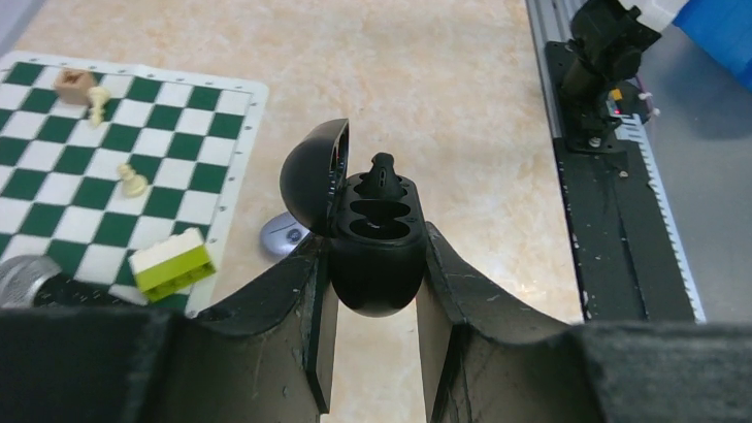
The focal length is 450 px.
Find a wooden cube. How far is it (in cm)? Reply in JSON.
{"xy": [74, 82], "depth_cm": 51.8}
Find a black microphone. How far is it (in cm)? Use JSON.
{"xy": [29, 283], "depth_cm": 37.5}
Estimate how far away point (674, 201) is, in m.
0.538
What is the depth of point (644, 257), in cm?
49.2
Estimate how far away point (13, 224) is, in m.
0.445
